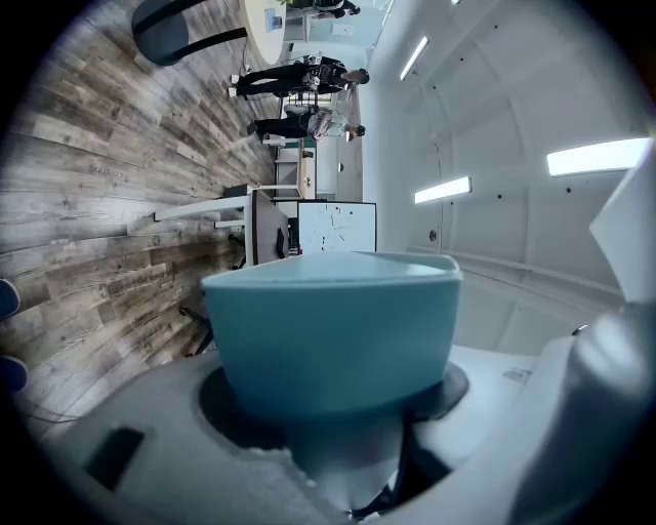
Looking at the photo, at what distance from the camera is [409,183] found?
3482 mm

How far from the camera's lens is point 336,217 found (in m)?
1.69

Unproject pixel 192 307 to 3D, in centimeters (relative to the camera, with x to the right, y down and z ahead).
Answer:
(-114.7, 40.6, 100.3)

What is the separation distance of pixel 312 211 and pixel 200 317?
1461 mm

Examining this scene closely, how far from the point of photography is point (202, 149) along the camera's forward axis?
99.7 centimetres

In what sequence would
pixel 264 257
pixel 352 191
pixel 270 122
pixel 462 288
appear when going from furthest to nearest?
pixel 352 191
pixel 462 288
pixel 270 122
pixel 264 257

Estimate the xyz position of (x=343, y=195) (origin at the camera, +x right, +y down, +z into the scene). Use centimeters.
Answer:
(54.5, -249.9, 584.1)

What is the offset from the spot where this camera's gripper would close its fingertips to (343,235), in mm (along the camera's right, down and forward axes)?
(148, -315, 1615)

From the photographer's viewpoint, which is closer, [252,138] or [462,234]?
[252,138]

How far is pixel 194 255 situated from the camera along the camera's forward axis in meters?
1.07

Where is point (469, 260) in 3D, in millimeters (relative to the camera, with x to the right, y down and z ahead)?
(2377, 43, 2101)

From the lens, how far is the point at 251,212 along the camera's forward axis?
69.5 centimetres

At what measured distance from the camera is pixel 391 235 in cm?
372.6

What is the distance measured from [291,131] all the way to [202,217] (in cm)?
188.1

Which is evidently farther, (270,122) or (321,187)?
(321,187)

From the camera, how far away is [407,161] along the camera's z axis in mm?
3357

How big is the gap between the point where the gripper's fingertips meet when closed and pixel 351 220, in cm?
168.4

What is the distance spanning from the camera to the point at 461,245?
2.32 meters

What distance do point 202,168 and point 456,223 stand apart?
12.540 feet

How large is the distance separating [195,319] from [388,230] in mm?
3934

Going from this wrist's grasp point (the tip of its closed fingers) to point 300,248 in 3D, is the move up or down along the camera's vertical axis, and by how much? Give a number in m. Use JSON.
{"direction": "up", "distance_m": 0.163}

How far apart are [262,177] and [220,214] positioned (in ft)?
5.30

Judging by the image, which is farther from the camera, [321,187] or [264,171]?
[321,187]

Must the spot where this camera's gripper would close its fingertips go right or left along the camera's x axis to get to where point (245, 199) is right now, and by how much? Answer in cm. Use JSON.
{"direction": "left", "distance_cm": 42.9}

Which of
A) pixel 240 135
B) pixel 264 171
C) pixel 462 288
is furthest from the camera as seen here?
pixel 264 171

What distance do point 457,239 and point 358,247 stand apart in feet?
7.16

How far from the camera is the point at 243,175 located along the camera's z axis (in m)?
1.88
